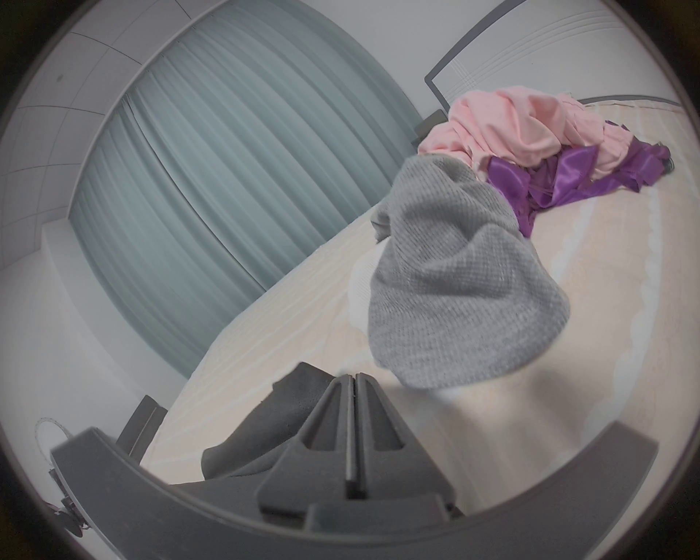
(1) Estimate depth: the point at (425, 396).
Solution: 0.102 metres
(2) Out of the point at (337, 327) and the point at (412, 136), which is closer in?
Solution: The point at (337, 327)
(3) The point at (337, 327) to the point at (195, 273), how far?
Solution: 1.611 metres
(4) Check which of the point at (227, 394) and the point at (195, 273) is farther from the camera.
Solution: The point at (195, 273)
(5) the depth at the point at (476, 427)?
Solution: 0.070 metres
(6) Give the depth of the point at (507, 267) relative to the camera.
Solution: 0.083 metres
